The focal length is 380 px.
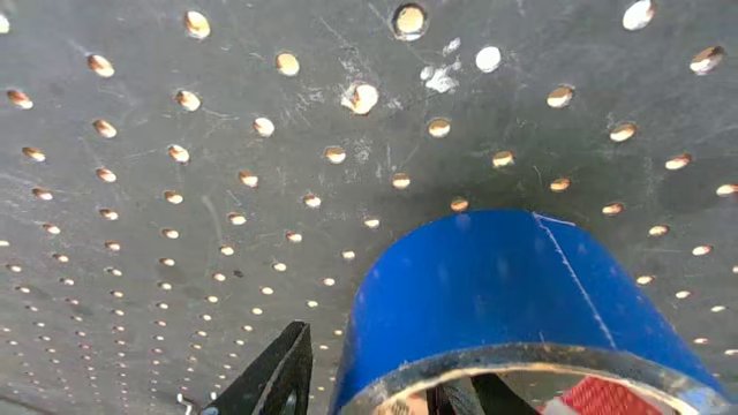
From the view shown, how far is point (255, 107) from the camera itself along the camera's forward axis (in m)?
0.08

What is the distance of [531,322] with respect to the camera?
65mm

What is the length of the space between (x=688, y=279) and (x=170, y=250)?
0.17m

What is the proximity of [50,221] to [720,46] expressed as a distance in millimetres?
176

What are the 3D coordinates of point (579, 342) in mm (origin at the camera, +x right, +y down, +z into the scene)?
(35, 22, 61)

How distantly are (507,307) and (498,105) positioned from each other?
0.135ft

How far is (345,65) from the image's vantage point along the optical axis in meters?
0.07

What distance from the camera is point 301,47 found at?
73 mm

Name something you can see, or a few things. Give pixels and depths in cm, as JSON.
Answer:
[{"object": "blue tape roll", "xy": [519, 311], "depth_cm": 6.7}, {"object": "pegboard", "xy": [174, 232], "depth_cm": 12.1}]

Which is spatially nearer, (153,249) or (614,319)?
(614,319)

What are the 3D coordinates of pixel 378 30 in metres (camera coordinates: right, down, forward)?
(0.002, -0.033, 0.070)

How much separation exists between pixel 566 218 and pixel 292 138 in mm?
76

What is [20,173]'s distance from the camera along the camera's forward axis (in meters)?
0.10

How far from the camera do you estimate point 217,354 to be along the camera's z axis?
19.5 cm

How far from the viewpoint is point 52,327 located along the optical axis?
183 mm

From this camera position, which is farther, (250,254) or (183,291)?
(183,291)

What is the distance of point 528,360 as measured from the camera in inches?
2.45

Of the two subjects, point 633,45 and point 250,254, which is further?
point 250,254
